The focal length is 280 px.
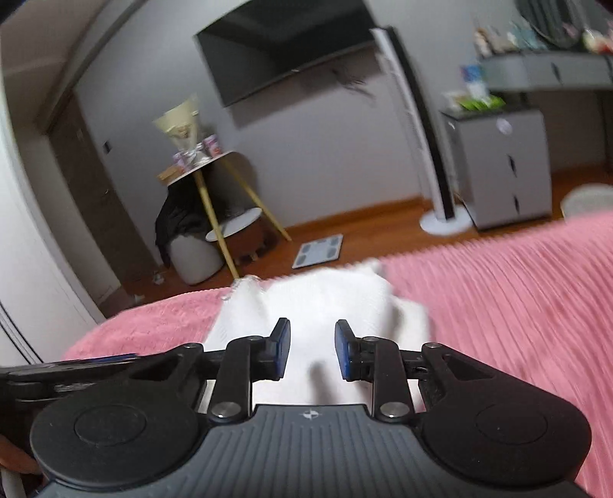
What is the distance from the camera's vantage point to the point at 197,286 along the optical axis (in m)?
1.927

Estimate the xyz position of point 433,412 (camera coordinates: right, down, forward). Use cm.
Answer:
(2.8, 3.5, 5.3)

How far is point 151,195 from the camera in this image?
82.51 inches

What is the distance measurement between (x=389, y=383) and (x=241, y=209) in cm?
186.2

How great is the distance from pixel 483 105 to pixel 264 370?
4.261 ft

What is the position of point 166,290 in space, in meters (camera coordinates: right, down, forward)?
(-1.159, 0.268, 2.111)

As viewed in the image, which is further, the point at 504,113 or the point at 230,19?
the point at 230,19

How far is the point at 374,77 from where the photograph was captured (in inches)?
50.00

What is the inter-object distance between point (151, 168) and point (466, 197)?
7.140 ft

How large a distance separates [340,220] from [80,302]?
164.4cm

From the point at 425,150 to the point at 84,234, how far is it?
11.204 ft

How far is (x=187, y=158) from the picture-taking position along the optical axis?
1.416 metres

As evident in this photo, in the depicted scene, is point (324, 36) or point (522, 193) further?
point (324, 36)

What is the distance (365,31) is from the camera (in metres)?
1.055

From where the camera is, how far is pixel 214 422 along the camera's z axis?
0.053 meters

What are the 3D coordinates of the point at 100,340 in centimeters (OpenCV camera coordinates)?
(-45.6, 18.0, 48.1)

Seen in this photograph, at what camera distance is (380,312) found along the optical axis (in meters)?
0.221

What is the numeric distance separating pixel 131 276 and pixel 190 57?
2.366 metres

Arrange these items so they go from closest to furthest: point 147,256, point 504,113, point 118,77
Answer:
point 504,113, point 118,77, point 147,256

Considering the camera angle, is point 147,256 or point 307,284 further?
point 147,256

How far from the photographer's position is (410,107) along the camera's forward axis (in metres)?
1.067

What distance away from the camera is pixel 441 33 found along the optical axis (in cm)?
95.6

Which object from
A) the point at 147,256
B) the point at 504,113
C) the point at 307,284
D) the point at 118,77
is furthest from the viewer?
the point at 147,256
